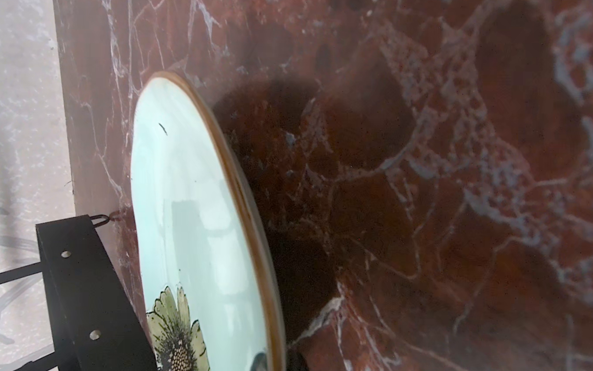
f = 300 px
At which pixel can you see the pale teal flower plate, and how far away, in centimetres?
Answer:
(197, 223), 15.3 cm
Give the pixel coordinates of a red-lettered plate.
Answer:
I can't find the red-lettered plate in this picture.
